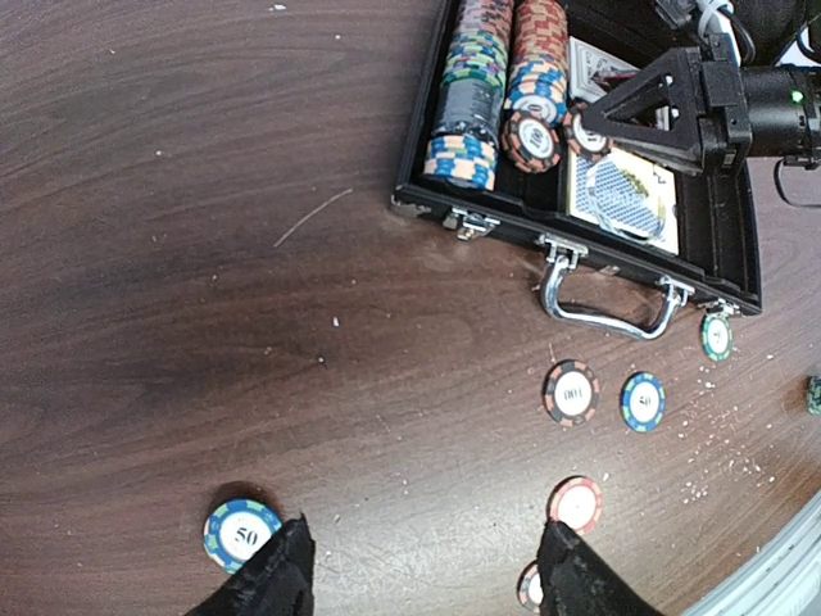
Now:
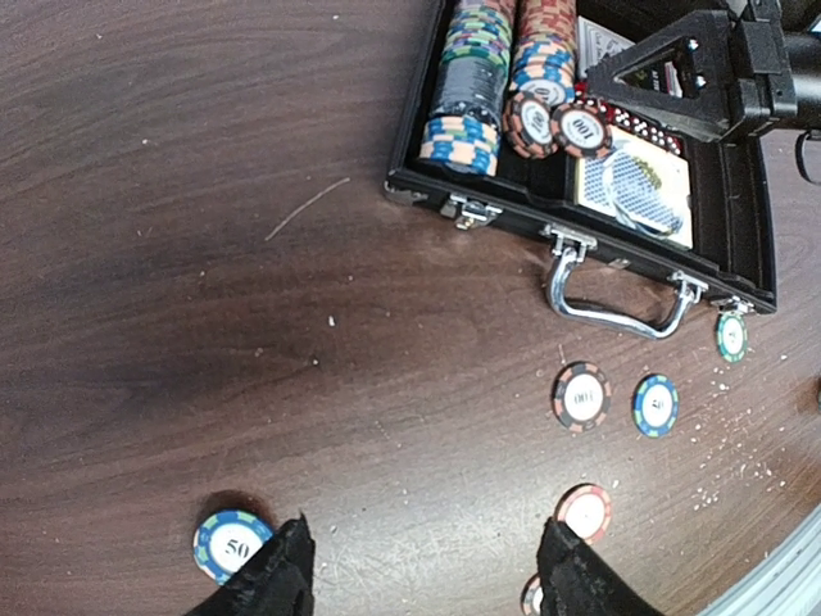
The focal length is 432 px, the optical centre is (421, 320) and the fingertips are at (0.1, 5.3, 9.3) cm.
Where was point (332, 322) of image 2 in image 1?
[337, 323]
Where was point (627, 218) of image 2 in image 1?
[616, 227]
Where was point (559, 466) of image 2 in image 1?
[551, 459]
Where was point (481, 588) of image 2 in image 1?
[478, 576]
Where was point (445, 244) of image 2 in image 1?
[442, 250]
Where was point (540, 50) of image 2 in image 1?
[533, 69]
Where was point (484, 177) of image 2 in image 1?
[483, 191]
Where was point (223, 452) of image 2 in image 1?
[233, 445]
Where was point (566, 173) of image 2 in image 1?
[558, 186]
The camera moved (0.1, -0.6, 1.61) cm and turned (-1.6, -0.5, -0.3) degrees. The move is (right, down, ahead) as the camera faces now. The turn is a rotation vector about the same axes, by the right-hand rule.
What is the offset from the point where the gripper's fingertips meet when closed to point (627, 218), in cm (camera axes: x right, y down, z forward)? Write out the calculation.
Same point in image 1: (616, 227)
Lens distortion: too large to triangulate
Estimated depth: about 22.2 cm
Right of the camera: about 11.7 cm
Down from the camera: about -5.8 cm
Offset = (right, down, depth) - fingertips = (11.7, -5.8, 22.2) - (0.1, 5.3, 9.3) = (11.6, -11.1, 12.9) cm
Is that point where the fingertips would close? no
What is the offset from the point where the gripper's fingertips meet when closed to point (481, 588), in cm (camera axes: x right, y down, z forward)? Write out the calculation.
Same point in image 1: (478, 576)
Lens distortion: too large to triangulate
Estimated depth: about 21.1 cm
Right of the camera: about 3.4 cm
Down from the camera: about 15.1 cm
Offset = (right, down, depth) - fingertips = (3.4, 15.1, 21.1) - (0.1, 5.3, 9.3) = (3.3, 9.8, 11.8) cm
Is that point where the fingertips would close? no
